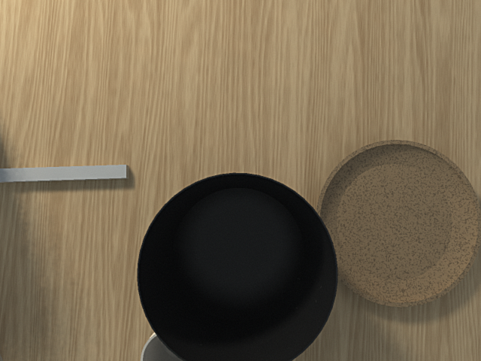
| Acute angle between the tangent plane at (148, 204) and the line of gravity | 90° |
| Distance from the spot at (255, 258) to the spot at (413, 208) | 17 cm |
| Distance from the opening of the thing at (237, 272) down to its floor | 12 cm |
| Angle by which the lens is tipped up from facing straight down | 4° |
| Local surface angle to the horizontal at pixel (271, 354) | 89° |
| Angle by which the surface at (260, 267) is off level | 0° |
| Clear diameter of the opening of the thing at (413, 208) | 16 cm |
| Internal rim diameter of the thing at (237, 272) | 14 cm |
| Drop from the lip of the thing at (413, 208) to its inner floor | 1 cm |
